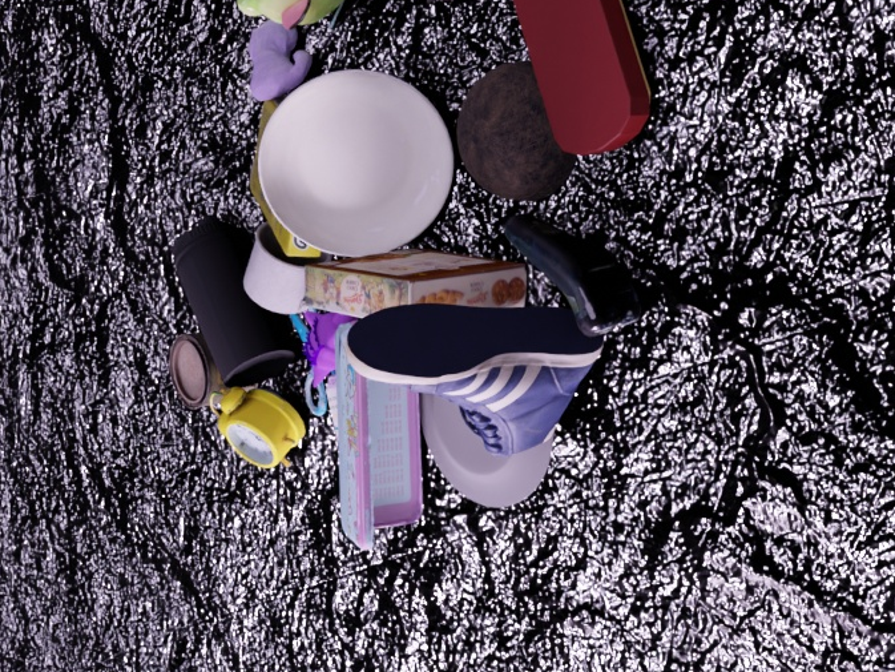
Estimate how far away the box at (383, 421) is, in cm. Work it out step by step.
Edge pixels: (351, 321), (361, 549)
Actual span across the view ≈ 22.1 cm
Apparent span = √((361 - 351)² + (549 - 321)²) = 228 px
Focal length ≈ 1220 px
Depth = focal length × actual span / apparent span = 1220 × 22.1 / 228 = 118.3 cm
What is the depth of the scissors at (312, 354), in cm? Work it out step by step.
Edge pixels: (306, 313), (322, 417)
Actual span across the view ≈ 11.5 cm
Apparent span = √((322 - 306)² + (417 - 313)²) = 105 px
Depth = focal length × actual span / apparent span = 1220 × 11.5 / 105 = 133.6 cm
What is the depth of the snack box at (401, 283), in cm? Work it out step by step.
Edge pixels: (305, 289), (526, 274)
Actual span across the view ≈ 20.0 cm
Apparent span = √((526 - 305)² + (289 - 274)²) = 222 px
Depth = focal length × actual span / apparent span = 1220 × 20.0 / 222 = 109.9 cm
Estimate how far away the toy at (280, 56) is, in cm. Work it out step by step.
Edge pixels: (271, 21), (271, 100)
Actual span across the view ≈ 8.4 cm
Apparent span = 100 - 21 = 79 px
Depth = focal length × actual span / apparent span = 1220 × 8.4 / 79 = 129.7 cm
